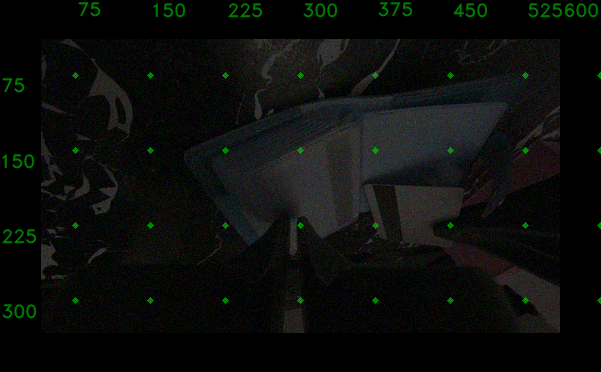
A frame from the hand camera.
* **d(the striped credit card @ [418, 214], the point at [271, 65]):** 5 inches.
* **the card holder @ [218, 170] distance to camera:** 5 inches.
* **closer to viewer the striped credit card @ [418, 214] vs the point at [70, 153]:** The point at [70, 153].
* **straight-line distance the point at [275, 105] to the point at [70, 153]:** 3 inches.
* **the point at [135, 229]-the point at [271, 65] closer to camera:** The point at [271, 65].
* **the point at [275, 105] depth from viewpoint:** 5 inches.
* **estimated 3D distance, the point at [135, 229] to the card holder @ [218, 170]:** 3 inches.
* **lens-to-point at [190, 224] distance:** 7 inches.
